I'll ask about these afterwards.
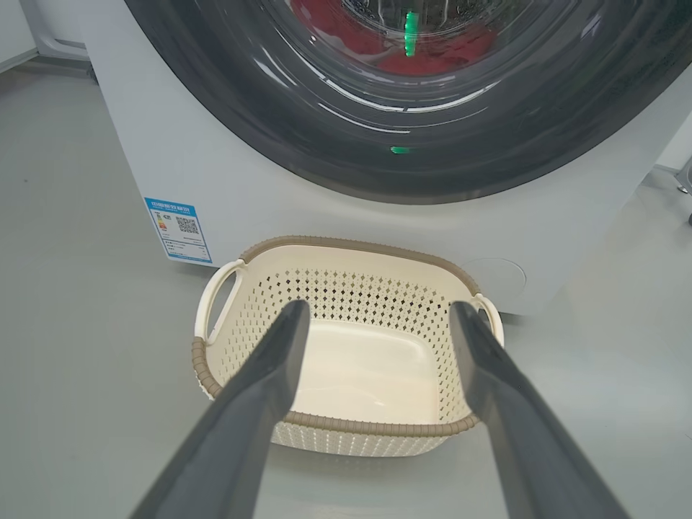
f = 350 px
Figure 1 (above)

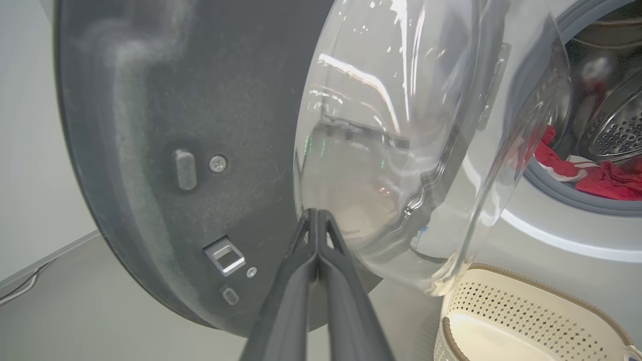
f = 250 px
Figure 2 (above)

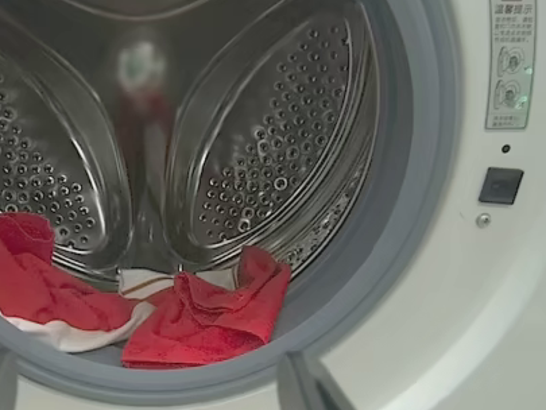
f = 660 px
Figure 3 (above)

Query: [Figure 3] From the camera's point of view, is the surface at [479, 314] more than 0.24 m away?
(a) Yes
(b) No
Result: (a)
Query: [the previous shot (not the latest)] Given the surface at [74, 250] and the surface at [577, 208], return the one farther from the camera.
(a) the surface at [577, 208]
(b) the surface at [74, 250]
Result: (b)
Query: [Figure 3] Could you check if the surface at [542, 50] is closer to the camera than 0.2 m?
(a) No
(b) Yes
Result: (a)
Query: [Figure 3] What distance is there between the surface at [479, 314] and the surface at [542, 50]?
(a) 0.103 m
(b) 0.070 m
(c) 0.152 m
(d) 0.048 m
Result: (c)
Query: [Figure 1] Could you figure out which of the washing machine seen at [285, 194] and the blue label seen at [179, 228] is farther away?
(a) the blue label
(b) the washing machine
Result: (a)
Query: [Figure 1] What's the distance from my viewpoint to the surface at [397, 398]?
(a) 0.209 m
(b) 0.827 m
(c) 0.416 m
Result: (c)
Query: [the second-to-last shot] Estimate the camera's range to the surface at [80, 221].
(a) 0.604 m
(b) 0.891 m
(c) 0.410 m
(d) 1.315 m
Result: (a)
